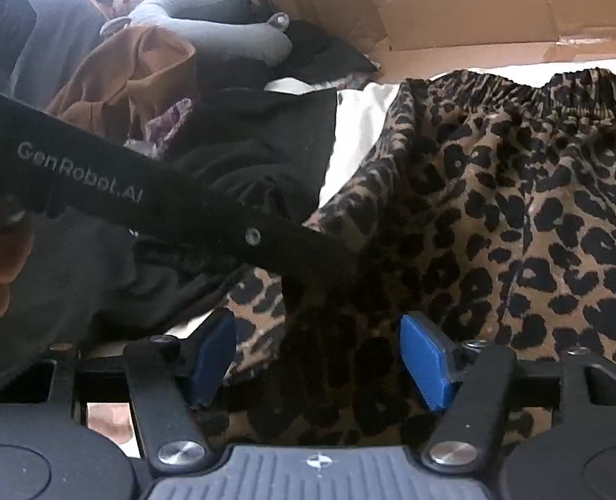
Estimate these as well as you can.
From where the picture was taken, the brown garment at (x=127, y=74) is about 592 mm away.
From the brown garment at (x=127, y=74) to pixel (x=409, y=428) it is 595 mm.
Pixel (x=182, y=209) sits 124 mm from the camera.
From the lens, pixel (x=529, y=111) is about 325 mm away.
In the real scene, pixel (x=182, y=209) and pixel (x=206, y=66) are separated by 509 mm, point to point.
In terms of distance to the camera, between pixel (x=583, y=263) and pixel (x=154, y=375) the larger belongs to pixel (x=583, y=263).
